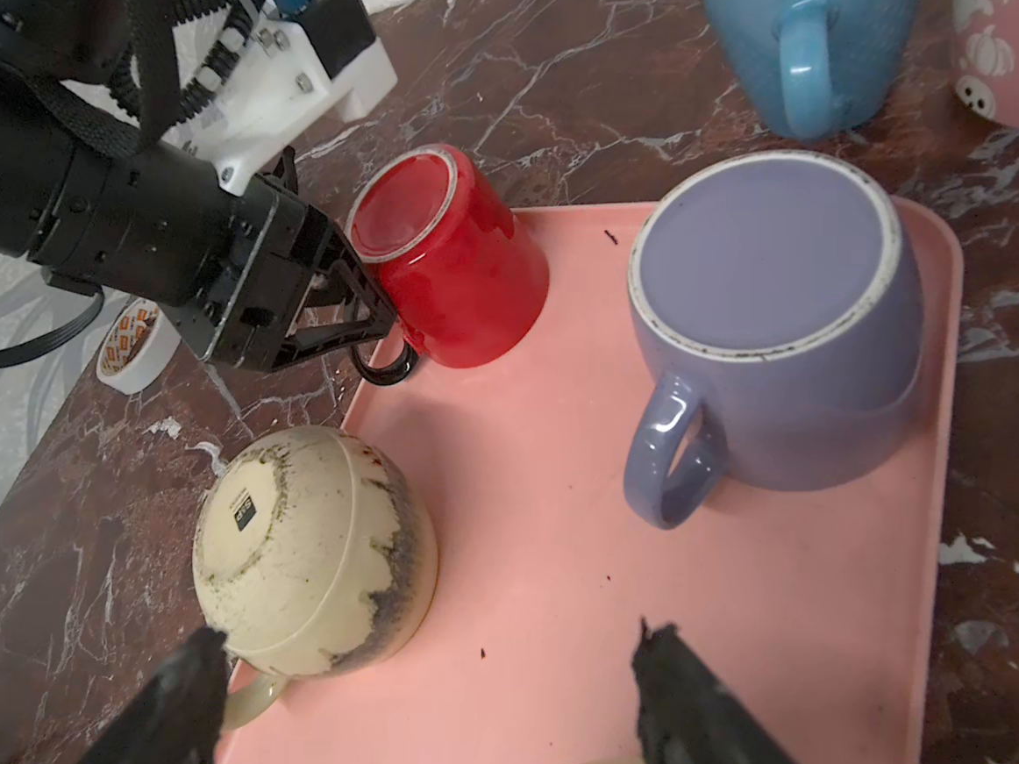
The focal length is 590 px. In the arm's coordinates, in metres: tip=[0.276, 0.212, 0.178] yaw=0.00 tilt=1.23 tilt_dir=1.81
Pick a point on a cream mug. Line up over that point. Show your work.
Cream mug: at (314, 534)
Where the gripper would land: (688, 748)
Error right in the picture: about -0.103 m
Error up in the picture: about 0.066 m
Picture right, in the arm's axes = (cos(yaw), sin(yaw)) = (cos(0.00), sin(0.00)) = (1.000, 0.000)
Picture up, in the arm's axes = (-sin(yaw), cos(yaw)) = (0.000, 1.000)
Move = error right * picture right + error up * picture up = -0.103 * (1.000, 0.000) + 0.066 * (0.000, 1.000) = (-0.103, 0.066) m
New position = tip + move = (0.276, 0.212) + (-0.103, 0.066) = (0.173, 0.278) m
Length of the move = sqrt((-0.103)^2 + 0.066^2) = 0.122 m
Lined up to begin with (within 0.02 m)? 0.122 >= 0.02, so no
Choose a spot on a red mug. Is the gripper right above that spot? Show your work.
Red mug: at (454, 256)
Where the gripper would land: (688, 748)
Error right in the picture: about -0.038 m
Error up in the picture: about 0.179 m
Picture right, in the arm's axes = (cos(yaw), sin(yaw)) = (cos(0.00), sin(0.00)) = (1.000, 0.000)
Picture up, in the arm's axes = (-sin(yaw), cos(yaw)) = (0.000, 1.000)
Move = error right * picture right + error up * picture up = -0.038 * (1.000, 0.000) + 0.179 * (0.000, 1.000) = (-0.038, 0.179) m
New position = tip + move = (0.276, 0.212) + (-0.038, 0.179) = (0.238, 0.391) m
Length of the move = sqrt((-0.038)^2 + 0.179^2) = 0.183 m
Lined up (within 0.02 m)? 0.183 >= 0.02, so no
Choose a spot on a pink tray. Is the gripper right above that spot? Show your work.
Pink tray: at (793, 585)
Where the gripper would land: (688, 748)
Error right in the picture: about 0.048 m
Error up in the picture: about 0.042 m
Picture right, in the arm's axes = (cos(yaw), sin(yaw)) = (cos(0.00), sin(0.00)) = (1.000, 0.000)
Picture up, in the arm's axes = (-sin(yaw), cos(yaw)) = (0.000, 1.000)
Move = error right * picture right + error up * picture up = 0.048 * (1.000, 0.000) + 0.042 * (0.000, 1.000) = (0.048, 0.042) m
New position = tip + move = (0.276, 0.212) + (0.048, 0.042) = (0.324, 0.254) m
Length of the move = sqrt(0.048^2 + 0.042^2) = 0.064 m
Lined up (within 0.02 m)? 0.064 >= 0.02, so no
